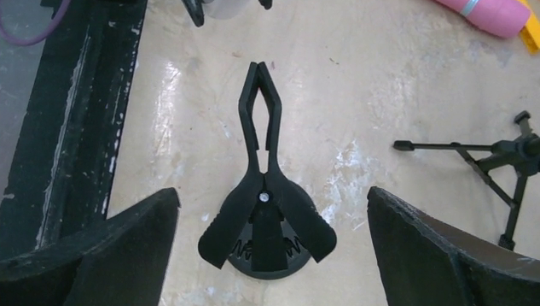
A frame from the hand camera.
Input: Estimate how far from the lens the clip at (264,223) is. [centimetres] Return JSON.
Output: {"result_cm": 13.9}
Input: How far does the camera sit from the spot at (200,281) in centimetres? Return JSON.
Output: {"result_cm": 39.0}
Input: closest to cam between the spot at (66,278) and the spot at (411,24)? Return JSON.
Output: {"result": "spot at (66,278)"}
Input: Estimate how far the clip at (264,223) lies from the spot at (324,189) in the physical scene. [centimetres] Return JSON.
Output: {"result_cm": 28.4}
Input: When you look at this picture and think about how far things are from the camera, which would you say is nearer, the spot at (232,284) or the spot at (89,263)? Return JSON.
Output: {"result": "spot at (89,263)"}
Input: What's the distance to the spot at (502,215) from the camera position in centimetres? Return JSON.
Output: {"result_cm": 41.1}
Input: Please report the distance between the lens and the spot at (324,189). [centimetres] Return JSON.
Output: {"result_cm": 41.5}
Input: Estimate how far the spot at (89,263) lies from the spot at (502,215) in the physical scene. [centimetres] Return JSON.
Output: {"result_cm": 45.0}
